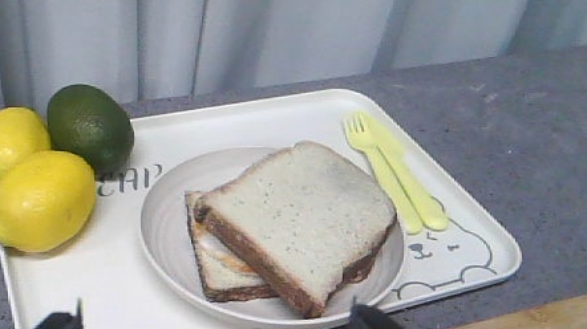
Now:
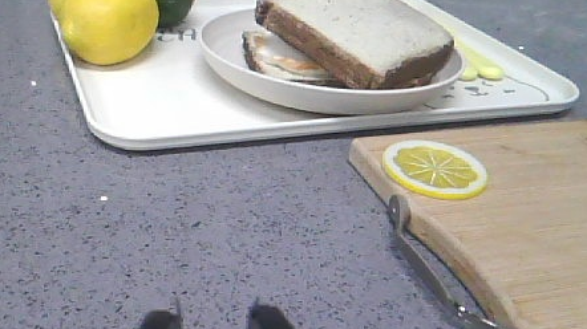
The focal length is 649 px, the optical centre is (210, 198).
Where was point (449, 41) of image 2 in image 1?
[391, 218]
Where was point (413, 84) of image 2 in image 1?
[355, 282]
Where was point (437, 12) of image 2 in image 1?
[385, 122]
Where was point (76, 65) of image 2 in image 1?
[10, 258]
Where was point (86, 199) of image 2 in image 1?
out of view
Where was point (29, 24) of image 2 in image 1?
out of view
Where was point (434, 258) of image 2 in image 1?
out of view
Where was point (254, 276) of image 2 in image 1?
out of view
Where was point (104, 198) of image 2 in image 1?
out of view
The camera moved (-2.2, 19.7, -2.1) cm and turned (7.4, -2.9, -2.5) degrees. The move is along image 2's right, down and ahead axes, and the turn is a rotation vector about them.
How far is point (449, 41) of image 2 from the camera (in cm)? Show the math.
Match in image 1: (391, 218)
Lens distortion: small
With the camera's turn undone = (391, 218) rotated by (-7.4, 2.9, 2.5) degrees = (427, 313)
Shift in y = 313 - 41 = 272 px
Pixels from centre = 313 - 198 = 115 px
Depth = (focal length * move down - pixels from centre * move ahead) / shift = (649 * 19.7 - 115 * (-2.1)) / 272 = (12785.3 - (-241.5)) / 272 = 13026.8 / 272 = 47.9 cm
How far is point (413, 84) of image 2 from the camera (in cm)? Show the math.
Match in image 1: (355, 282)
Lens distortion: small
With the camera's turn undone = (355, 282) rotated by (-7.4, 2.9, 2.5) degrees = (388, 378)
Shift in y = 378 - 84 = 294 px
Pixels from centre = 378 - 198 = 180 px
Depth = (focal length * move down - pixels from centre * move ahead) / shift = (649 * 19.7 - 180 * (-2.1)) / 294 = (12785.3 - (-378)) / 294 = 13163.3 / 294 = 44.8 cm
